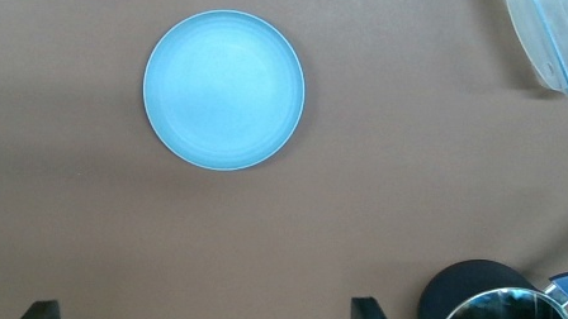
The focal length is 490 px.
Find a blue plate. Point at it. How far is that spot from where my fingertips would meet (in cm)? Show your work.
Where the fingertips would meet: at (207, 305), depth ≈ 16.4 cm
Blue plate: at (225, 80), depth ≈ 62.1 cm
Ahead = object depth - fingertip depth = 62.1 - 16.4 = 45.7 cm
Right of the fingertips ≈ -0.8 cm
Down from the fingertips ≈ -11.9 cm
Distance = sqrt(ahead^2 + right^2 + down^2) = sqrt(45.7^2 + (-0.8)^2 + (-11.9)^2) = 47.2 cm
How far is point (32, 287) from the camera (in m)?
0.69
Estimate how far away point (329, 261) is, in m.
0.66
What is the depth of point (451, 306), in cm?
59.3
